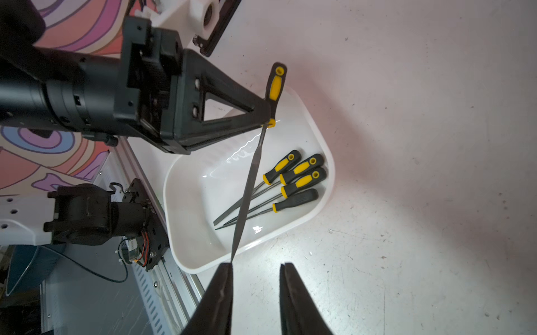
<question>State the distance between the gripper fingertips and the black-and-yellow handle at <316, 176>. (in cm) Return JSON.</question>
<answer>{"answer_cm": 16.6}</answer>
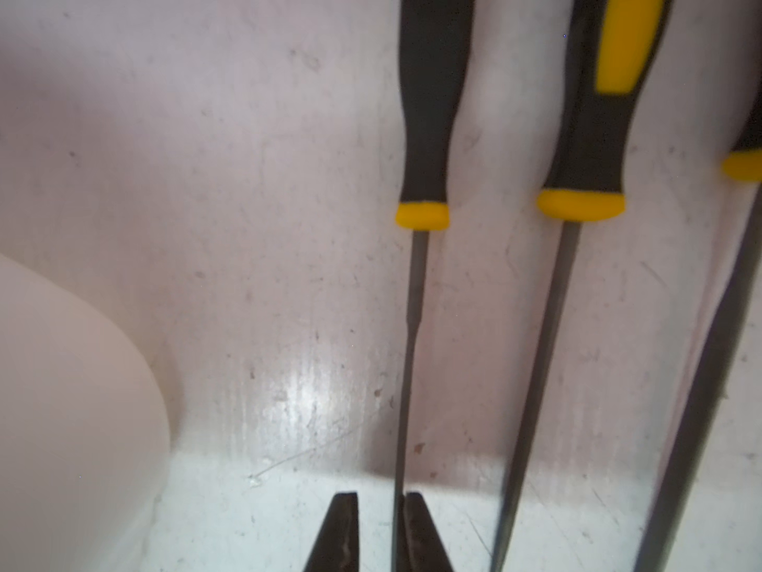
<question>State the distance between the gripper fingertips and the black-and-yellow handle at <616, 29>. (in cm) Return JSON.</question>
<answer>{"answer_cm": 11.3}</answer>
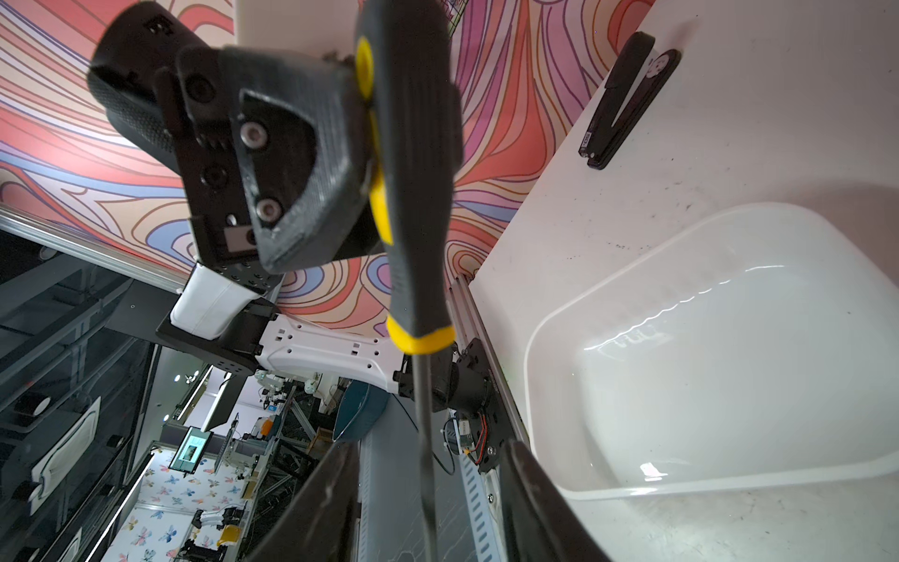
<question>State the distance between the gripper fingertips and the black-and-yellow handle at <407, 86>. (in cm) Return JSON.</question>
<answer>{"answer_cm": 9.2}</answer>
